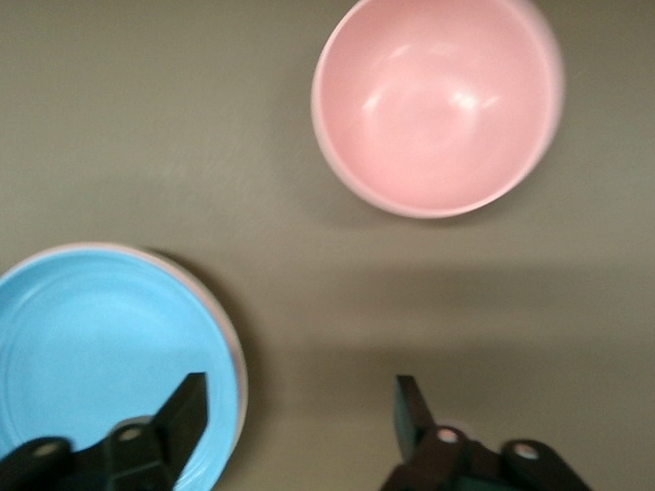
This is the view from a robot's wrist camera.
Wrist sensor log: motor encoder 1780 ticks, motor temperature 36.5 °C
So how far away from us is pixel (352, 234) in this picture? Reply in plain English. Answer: The picture puts pixel (352, 234) at a depth of 0.277 m.
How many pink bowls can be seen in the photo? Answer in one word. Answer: One
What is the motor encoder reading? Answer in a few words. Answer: 1780 ticks
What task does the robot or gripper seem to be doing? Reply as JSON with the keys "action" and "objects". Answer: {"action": "handling or arranging", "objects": "dishes"}
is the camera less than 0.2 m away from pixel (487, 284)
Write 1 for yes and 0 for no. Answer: 0
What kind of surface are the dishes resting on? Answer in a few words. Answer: A plain, greyish-beige surface
